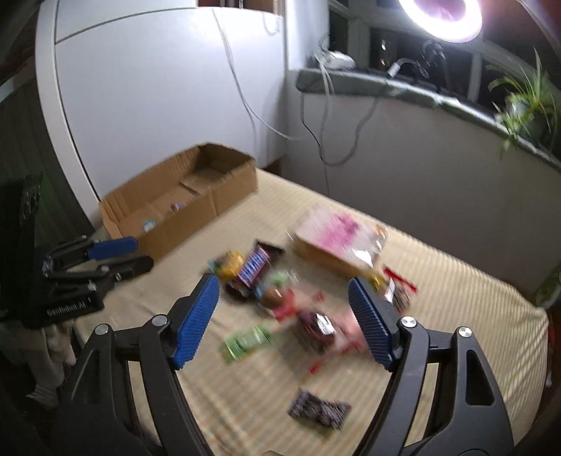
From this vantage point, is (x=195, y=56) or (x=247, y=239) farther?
(x=195, y=56)

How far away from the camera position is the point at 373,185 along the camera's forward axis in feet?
2.062

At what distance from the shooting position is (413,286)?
213mm

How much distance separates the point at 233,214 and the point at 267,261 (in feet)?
0.403

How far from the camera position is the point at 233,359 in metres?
0.180

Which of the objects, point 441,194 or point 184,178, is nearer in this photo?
point 184,178

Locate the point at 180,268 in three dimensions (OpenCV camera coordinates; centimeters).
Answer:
(-13.5, 6.3, 26.2)

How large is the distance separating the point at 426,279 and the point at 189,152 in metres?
0.479

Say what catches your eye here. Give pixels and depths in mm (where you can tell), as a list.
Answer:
- green packet (247, 342): 193 mm
- small dark wrapper (320, 413)
- pink bag (338, 239): 254 mm

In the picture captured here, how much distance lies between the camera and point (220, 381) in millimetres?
161

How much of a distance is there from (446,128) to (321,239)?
47.1 centimetres

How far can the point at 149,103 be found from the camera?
1.061 feet

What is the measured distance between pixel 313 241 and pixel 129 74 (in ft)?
1.421

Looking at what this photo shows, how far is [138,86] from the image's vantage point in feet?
0.929

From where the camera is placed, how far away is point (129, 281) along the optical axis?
24.1cm

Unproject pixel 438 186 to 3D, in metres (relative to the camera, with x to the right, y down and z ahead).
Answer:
(0.442, -0.098, 0.489)

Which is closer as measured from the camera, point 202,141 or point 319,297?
point 319,297

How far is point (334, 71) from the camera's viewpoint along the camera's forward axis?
50.9 centimetres
